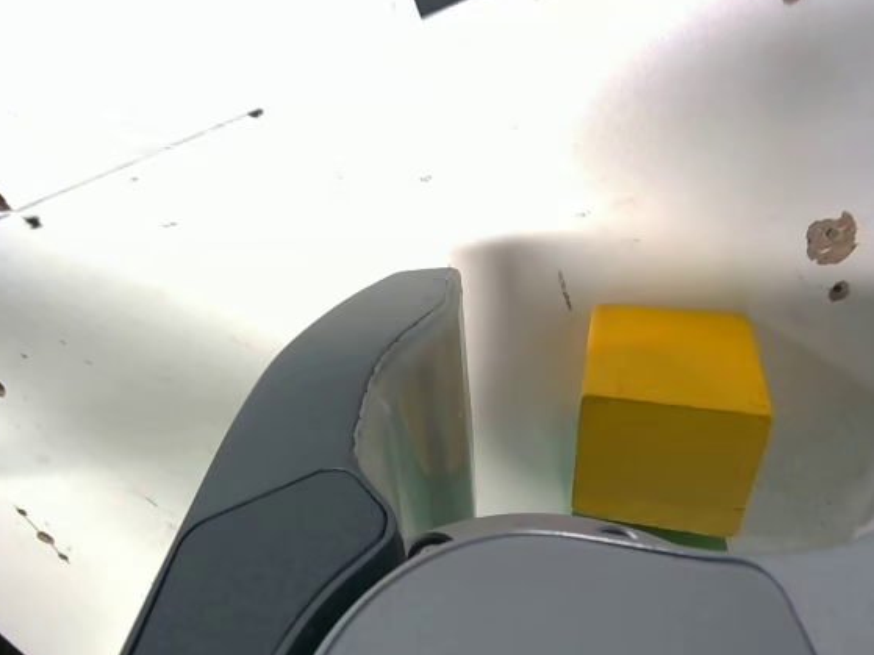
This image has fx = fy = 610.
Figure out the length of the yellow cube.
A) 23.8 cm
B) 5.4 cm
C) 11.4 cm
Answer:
B)
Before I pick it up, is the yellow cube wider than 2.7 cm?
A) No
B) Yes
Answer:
B)
